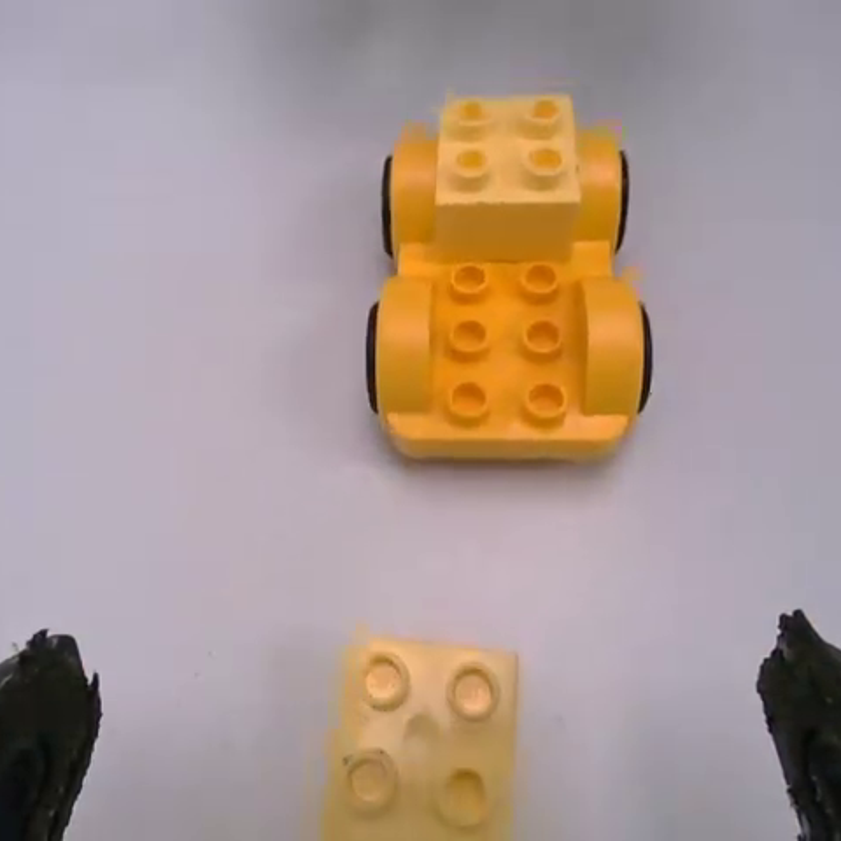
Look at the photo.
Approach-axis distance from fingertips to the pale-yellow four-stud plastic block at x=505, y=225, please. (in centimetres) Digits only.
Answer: 8.6
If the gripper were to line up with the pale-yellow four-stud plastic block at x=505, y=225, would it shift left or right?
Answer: right
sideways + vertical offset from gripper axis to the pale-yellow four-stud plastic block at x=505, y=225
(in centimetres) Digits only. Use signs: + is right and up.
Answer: [2.0, 4.6]
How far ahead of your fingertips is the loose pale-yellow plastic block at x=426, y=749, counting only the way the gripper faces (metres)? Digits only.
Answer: 0.010
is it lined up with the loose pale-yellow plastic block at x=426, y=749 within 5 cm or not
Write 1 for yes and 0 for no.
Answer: 1
